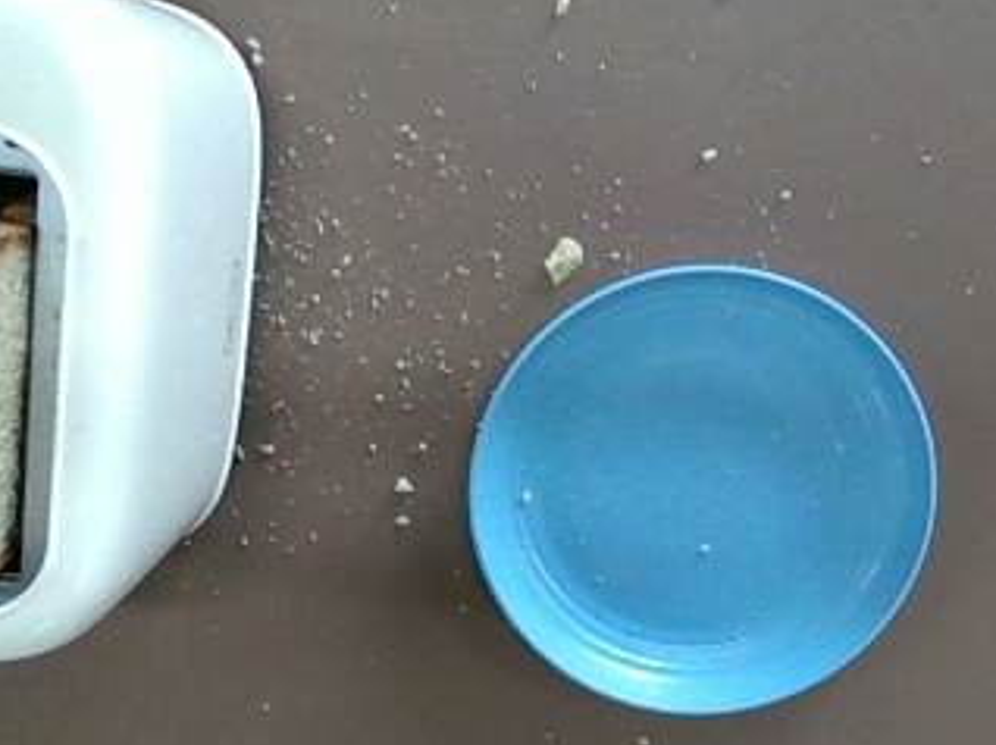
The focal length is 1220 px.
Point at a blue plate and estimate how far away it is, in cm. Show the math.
Location: (700, 480)
Opposite edges: (471, 489), (934, 489)
Size in pixels = 934 - 471 = 463 px
Actual size: about 19.6 cm
Distance from the camera = focal length * actual size / size in pixels = 1220 * 19.6 / 463 = 51.6 cm
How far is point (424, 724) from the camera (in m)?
0.56
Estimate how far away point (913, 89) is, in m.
0.50
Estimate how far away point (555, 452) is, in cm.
52.8
